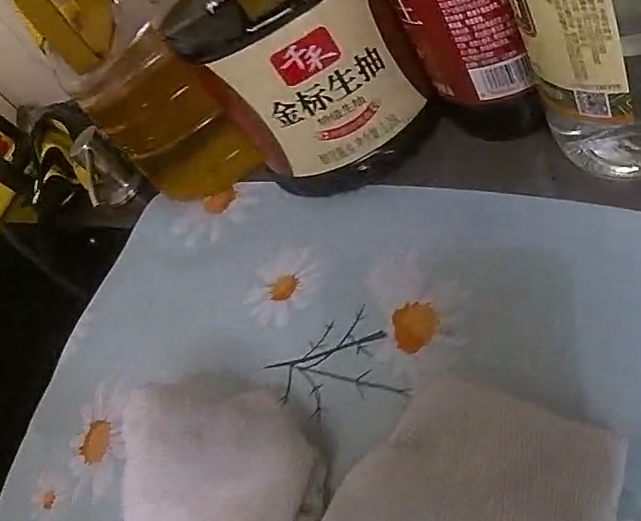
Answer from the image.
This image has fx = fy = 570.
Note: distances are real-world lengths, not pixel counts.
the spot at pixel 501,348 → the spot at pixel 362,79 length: 5.0 inches
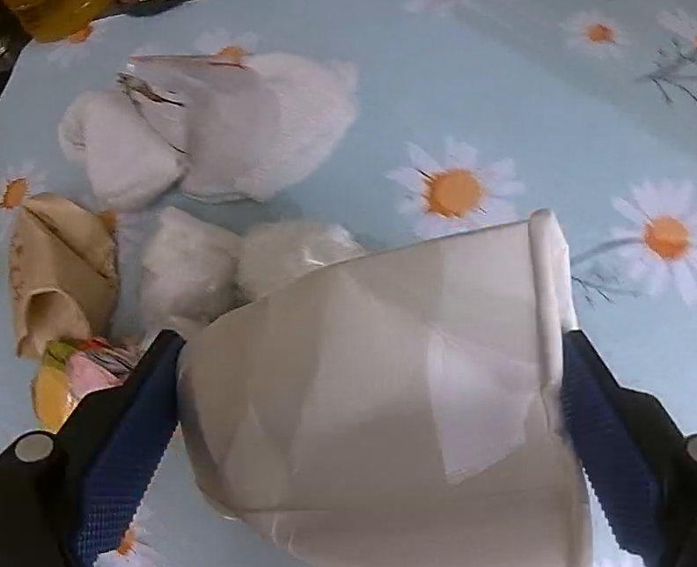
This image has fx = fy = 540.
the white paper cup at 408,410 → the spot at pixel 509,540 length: 1.3 inches
